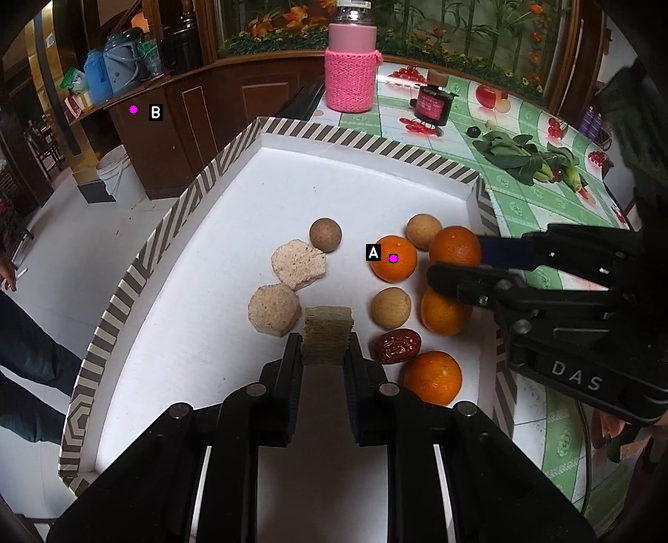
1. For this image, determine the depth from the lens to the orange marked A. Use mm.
153mm.
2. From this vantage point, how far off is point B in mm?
819mm.
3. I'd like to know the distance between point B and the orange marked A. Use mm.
1435mm.
